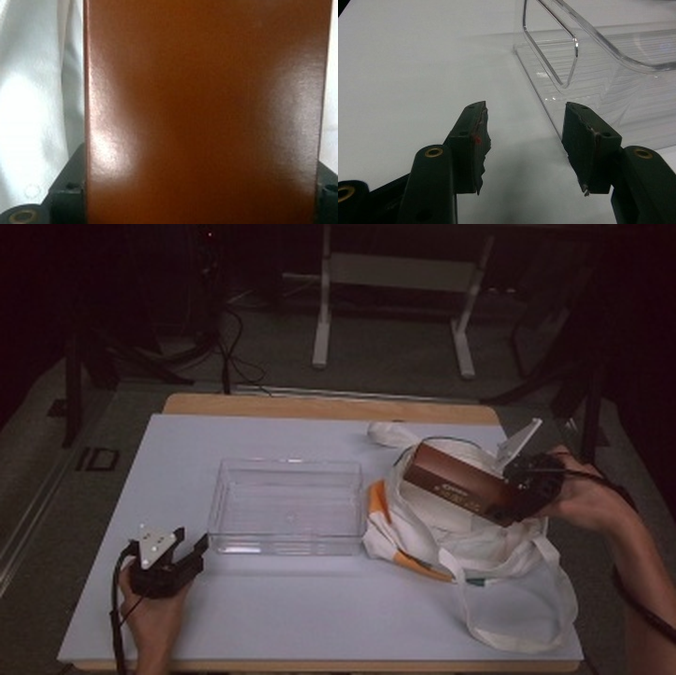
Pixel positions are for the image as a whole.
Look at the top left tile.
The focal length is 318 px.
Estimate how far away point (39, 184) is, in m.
0.178
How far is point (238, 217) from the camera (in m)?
0.072
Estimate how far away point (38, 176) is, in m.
0.178
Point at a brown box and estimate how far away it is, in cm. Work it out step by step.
Position in the image: (204, 131)
Opposite edges: (87, 147), (318, 147)
Size in pixels = 318 - 87 = 231 px
Real size ≈ 5.1 cm
Depth = focal length × real size / size in pixels = 318 × 5.1 / 231 = 7.0 cm
